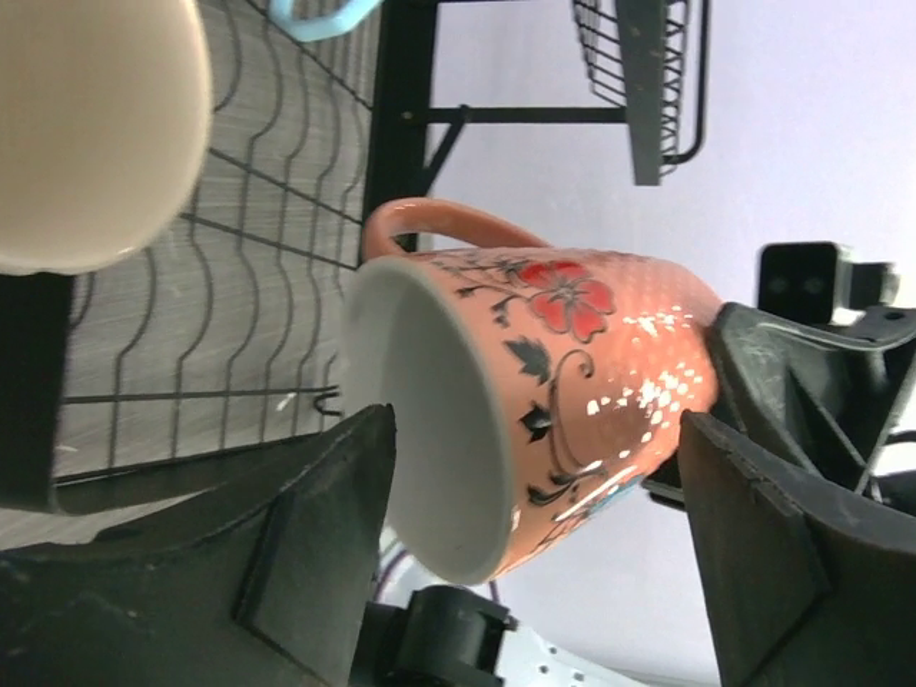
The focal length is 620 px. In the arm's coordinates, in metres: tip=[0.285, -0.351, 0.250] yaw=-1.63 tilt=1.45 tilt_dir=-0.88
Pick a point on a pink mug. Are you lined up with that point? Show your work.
Pink mug: pixel (525, 344)
Spot straight below the gripper: (534, 421)
Error right in the image ~ -0.022 m
Error up in the image ~ 0.022 m
Image right, in the arm's axes = (cos(yaw), sin(yaw)) = (cos(-1.63), sin(-1.63)) = (-0.059, -0.998)
Image up, in the arm's axes = (-sin(yaw), cos(yaw)) = (0.998, -0.059)
Move = error right * image right + error up * image up = -0.022 * (-0.059, -0.998) + 0.022 * (0.998, -0.059) = (0.023, 0.021) m
New position = tip + move = (0.285, -0.351) + (0.023, 0.021) = (0.308, -0.330) m
Length of the move = sqrt(0.023**2 + 0.021**2) = 0.031 m
Lined up (within 0.02 m)? 0.031 >= 0.02, so no
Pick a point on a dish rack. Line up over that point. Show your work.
Dish rack: pixel (146, 368)
Spot straight below the gripper: (534, 421)
Error right in the image ~ 0.131 m (as if seen from straight overhead; perspective puts the point's pixel left of the landing spot)
Error up in the image ~ -0.014 m (as if seen from straight overhead; perspective puts the point's pixel above the landing spot)
Image right, in the arm's axes = (cos(yaw), sin(yaw)) = (cos(-1.63), sin(-1.63)) = (-0.059, -0.998)
Image up, in the arm's axes = (-sin(yaw), cos(yaw)) = (0.998, -0.059)
Move = error right * image right + error up * image up = 0.131 * (-0.059, -0.998) + (-0.014) * (0.998, -0.059) = (-0.022, -0.130) m
New position = tip + move = (0.285, -0.351) + (-0.022, -0.130) = (0.263, -0.481) m
Length of the move = sqrt((-0.022)**2 + (-0.130)**2) = 0.132 m
Lined up before moving (within 0.02 m)? 0.132 >= 0.02, so no
